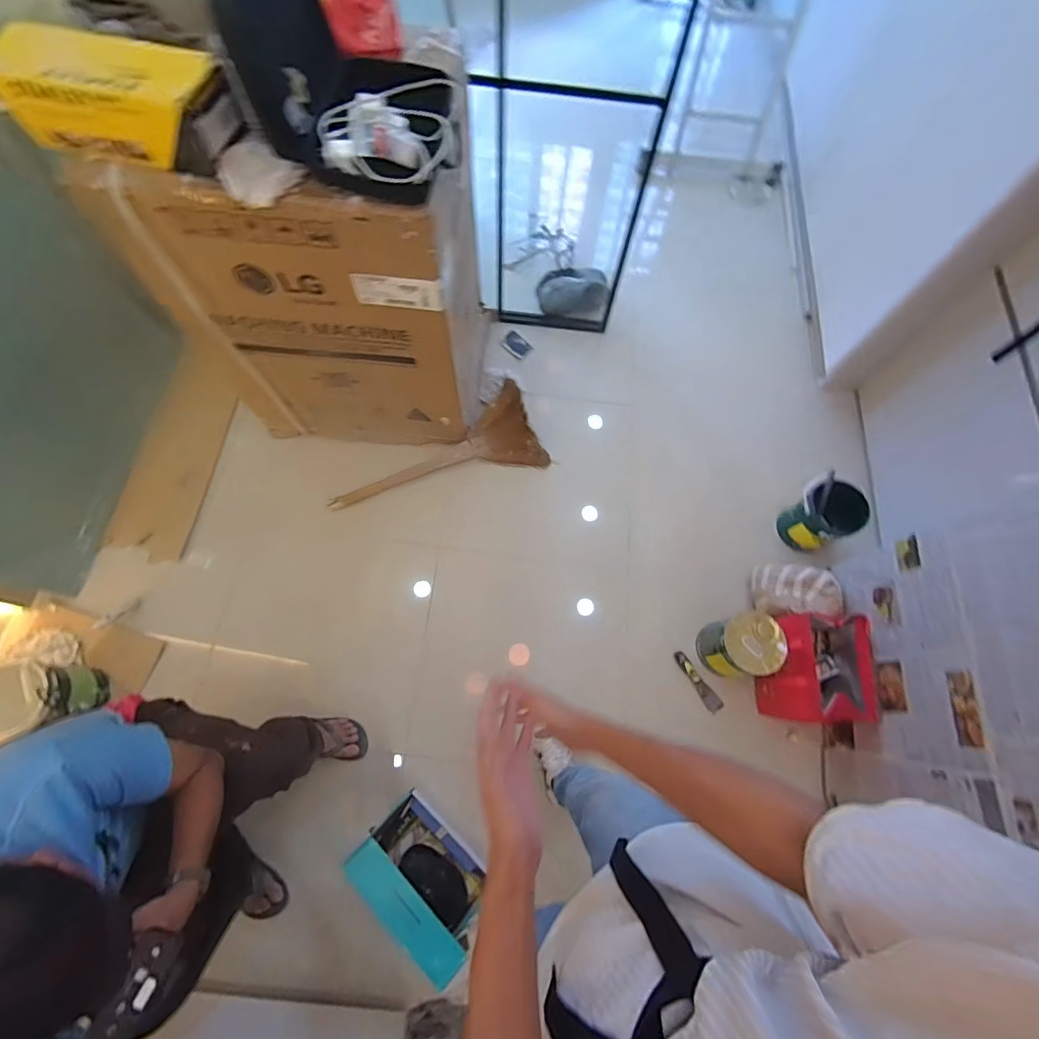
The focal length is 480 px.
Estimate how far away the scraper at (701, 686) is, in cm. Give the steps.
Edges: (674, 652), (719, 711)
Physical span ≈ 21.8 cm
Apparent span = √((719 − 674)² + (711 − 652)²) = 74 px
Depth = focal length × physical span ÷ apparent span = 480 × 21.8 ÷ 74 = 141.4 cm
